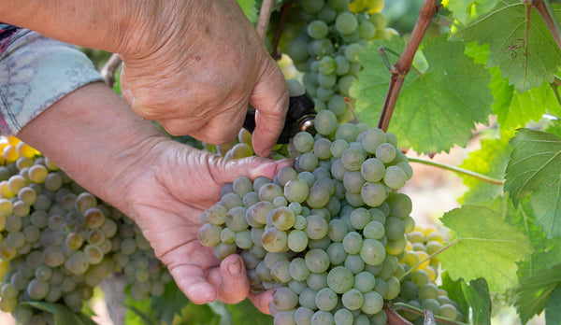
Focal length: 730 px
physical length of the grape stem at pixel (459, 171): 8.3 cm.
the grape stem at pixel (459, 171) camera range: 59.4 cm.
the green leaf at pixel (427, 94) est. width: 10.4 cm.
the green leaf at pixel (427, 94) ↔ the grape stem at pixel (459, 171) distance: 8.3 cm.
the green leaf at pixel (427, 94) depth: 54.8 cm.
